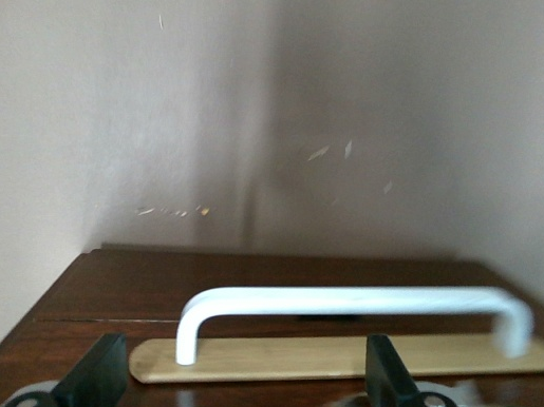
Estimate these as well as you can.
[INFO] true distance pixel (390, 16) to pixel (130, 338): 276 mm
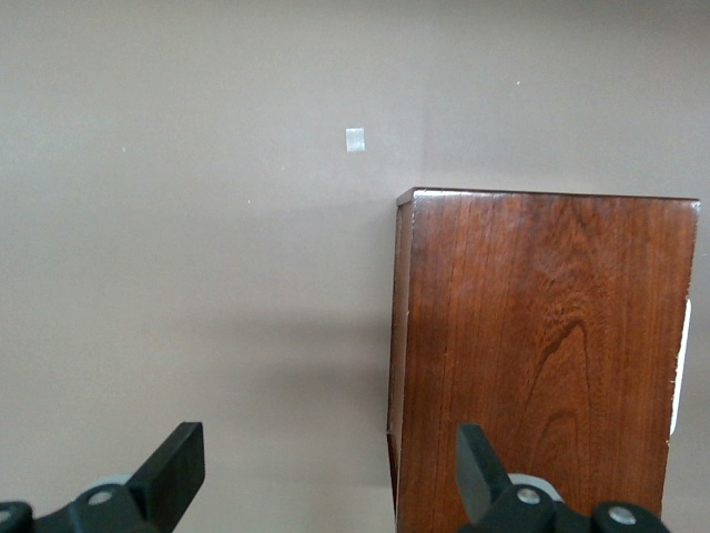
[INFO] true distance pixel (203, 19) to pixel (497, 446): 608 mm
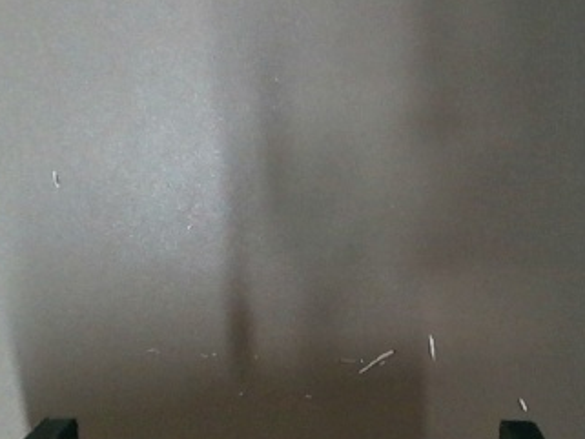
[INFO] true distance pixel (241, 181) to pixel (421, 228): 73 mm
